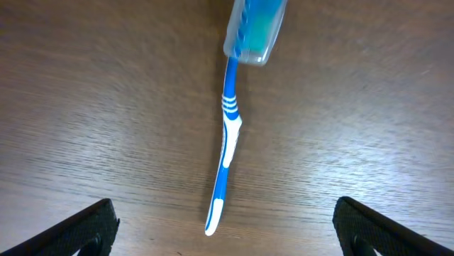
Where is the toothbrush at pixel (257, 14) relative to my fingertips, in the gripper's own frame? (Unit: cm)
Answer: 1.4 to the right / 7.3 up / 4.4 forward
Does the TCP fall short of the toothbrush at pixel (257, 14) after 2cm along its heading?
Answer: yes
